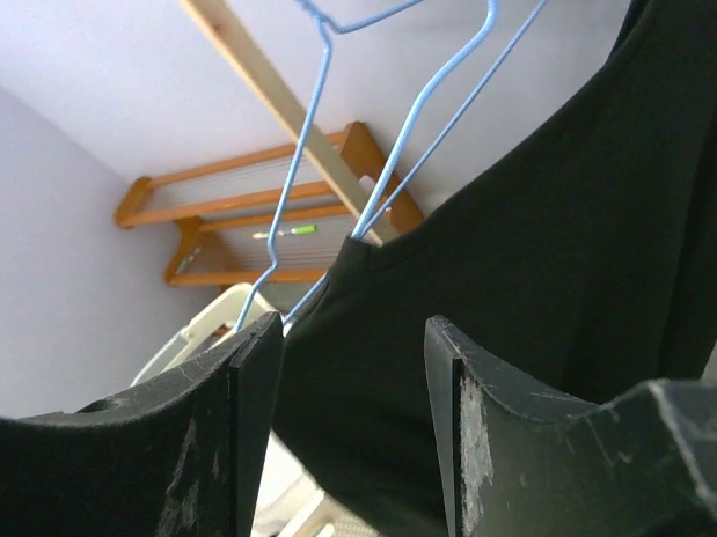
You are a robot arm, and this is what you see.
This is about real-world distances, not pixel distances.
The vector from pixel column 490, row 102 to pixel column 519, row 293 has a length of 28.8 centimeters.
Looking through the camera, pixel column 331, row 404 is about 24.5 centimeters away.
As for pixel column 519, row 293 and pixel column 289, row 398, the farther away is pixel column 519, row 293.
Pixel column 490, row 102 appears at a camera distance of 49.2 centimeters.
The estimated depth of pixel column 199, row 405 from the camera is 8.1 centimeters.
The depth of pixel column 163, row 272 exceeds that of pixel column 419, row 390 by 65.5 centimeters.
